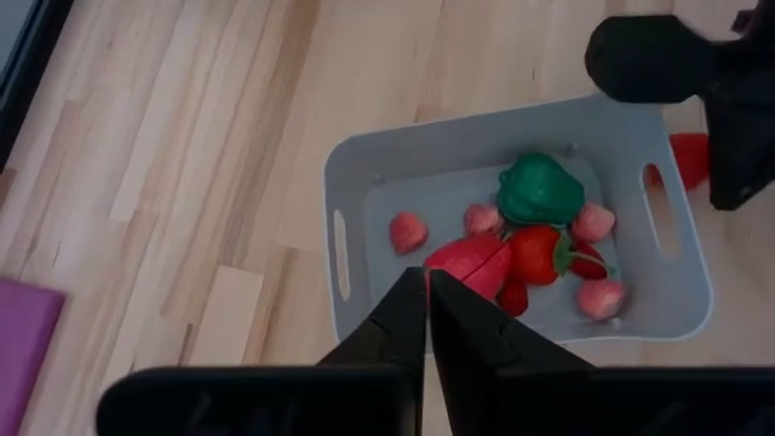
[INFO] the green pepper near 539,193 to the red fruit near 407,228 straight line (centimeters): 9
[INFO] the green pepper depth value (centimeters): 26
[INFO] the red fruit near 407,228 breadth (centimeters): 3
